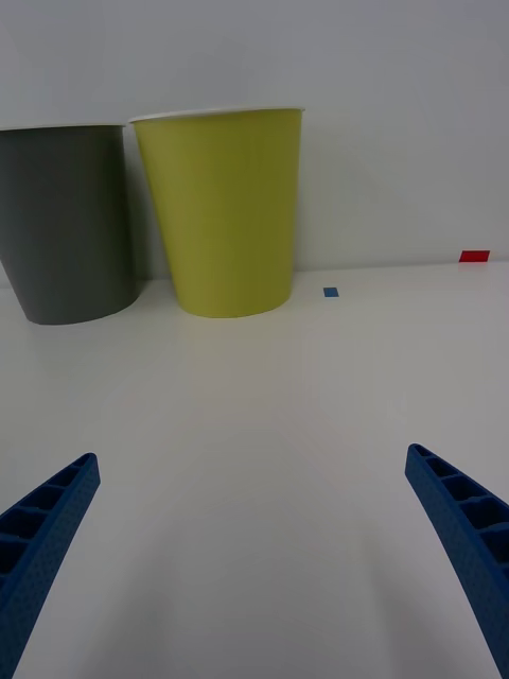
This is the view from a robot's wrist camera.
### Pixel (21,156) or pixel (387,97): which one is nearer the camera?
Pixel (21,156), it seems.

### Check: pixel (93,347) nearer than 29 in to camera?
Yep.

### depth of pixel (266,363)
Maybe 16.4 in.

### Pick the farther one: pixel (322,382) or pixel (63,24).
I'd go with pixel (63,24).

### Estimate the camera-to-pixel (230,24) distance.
Roughly 20.3 in.

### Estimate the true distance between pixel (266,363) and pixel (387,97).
I get 16.1 in.

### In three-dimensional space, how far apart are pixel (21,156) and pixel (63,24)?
About 8.8 in, straight-line.

